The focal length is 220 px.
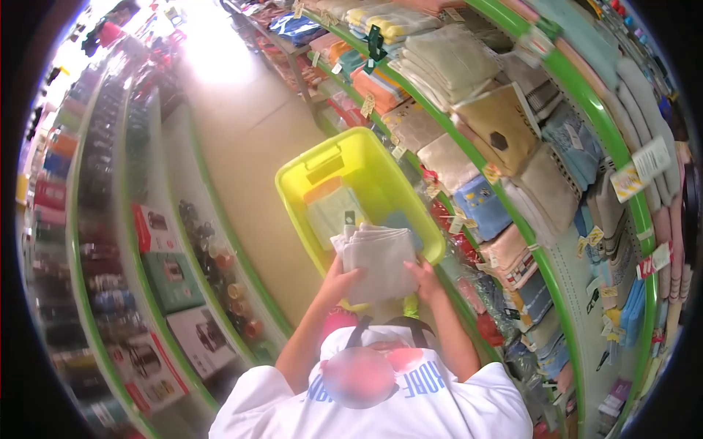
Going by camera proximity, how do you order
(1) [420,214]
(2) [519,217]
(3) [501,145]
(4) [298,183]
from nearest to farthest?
1. (3) [501,145]
2. (2) [519,217]
3. (1) [420,214]
4. (4) [298,183]

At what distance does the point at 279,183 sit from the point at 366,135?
0.352 meters

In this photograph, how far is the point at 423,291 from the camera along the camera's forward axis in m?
0.531

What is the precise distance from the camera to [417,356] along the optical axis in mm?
355

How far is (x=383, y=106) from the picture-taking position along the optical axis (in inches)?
29.46

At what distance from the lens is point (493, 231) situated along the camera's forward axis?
0.606m

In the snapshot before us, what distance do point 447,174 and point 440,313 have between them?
43.7 cm

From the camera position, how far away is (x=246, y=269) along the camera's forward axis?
4.420 ft

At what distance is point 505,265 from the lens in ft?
1.909

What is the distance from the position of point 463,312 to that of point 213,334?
57.16 inches

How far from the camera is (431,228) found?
2.262ft

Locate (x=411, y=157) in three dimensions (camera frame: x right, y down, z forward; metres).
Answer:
(0.195, -0.206, 0.782)

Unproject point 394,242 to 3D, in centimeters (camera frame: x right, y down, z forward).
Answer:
(9.4, 7.3, 57.2)

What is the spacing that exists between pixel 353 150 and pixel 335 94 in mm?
479

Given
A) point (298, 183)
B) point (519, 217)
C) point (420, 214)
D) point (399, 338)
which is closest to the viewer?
point (519, 217)

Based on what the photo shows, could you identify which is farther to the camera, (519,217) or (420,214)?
(420,214)

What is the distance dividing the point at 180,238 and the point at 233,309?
0.554 metres

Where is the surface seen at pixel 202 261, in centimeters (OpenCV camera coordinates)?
(-103.0, 31.4, 119.7)

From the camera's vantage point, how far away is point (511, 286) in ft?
1.937

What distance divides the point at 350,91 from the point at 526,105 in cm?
72.1

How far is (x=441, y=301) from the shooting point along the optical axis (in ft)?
1.588

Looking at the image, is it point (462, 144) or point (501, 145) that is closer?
point (501, 145)

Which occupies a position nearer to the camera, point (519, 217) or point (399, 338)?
point (519, 217)
